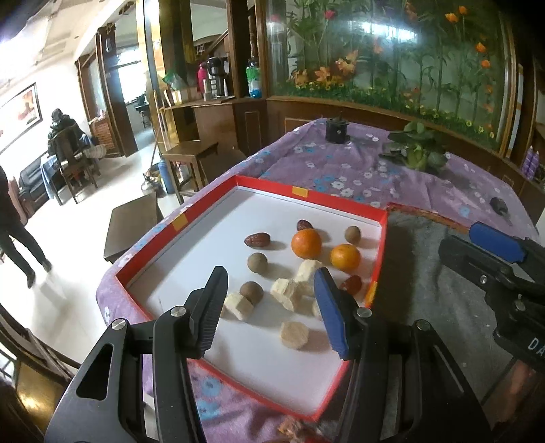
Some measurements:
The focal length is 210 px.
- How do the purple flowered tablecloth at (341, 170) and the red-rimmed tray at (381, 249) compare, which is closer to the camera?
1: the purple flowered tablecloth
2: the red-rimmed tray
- 2
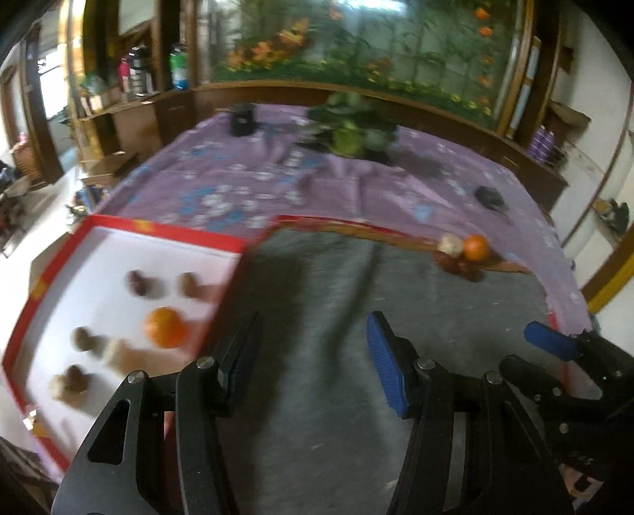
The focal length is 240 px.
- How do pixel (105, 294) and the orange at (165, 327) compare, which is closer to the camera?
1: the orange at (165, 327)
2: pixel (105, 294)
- 1
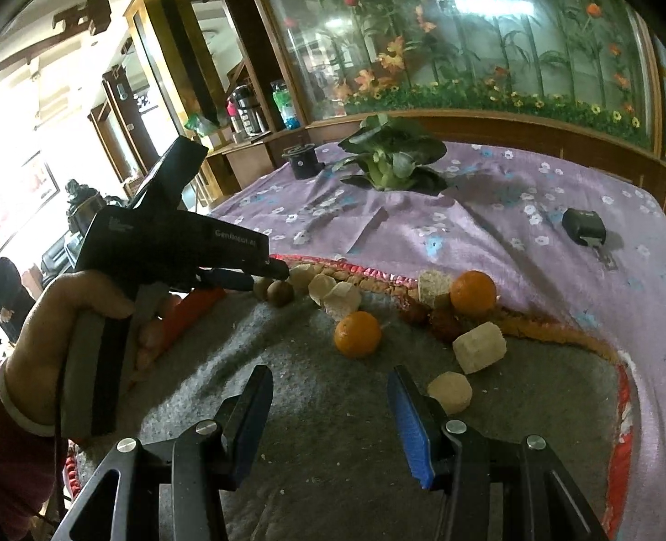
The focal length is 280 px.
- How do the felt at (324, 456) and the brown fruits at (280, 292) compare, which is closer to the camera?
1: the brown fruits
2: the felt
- 2
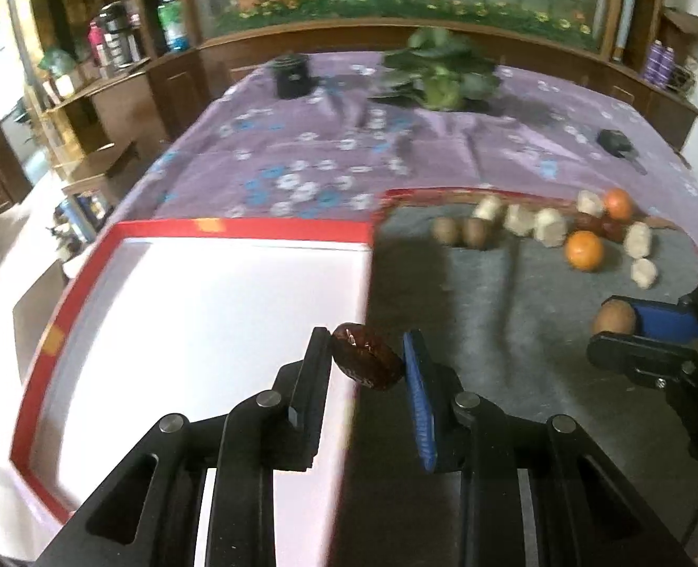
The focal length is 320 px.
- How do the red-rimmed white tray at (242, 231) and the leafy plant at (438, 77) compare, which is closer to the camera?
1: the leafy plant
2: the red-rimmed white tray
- 2
